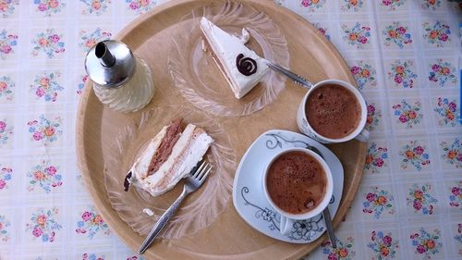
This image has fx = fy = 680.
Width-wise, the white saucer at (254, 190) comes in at 14.6cm.
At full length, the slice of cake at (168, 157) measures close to 12.6cm.
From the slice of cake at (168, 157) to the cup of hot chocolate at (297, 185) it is 17.3cm.
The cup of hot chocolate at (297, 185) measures 8.7cm across.
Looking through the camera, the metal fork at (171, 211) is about 86.2cm away.
